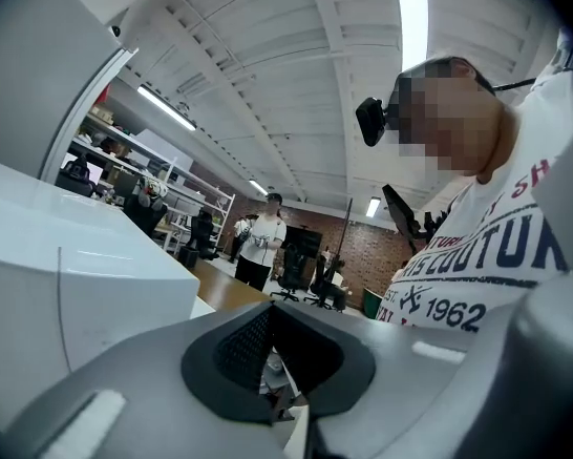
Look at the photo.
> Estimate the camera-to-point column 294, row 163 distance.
3.55 metres
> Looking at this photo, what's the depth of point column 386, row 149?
2.17 metres
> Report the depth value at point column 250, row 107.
2.12 metres
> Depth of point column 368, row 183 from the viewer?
3.31 metres
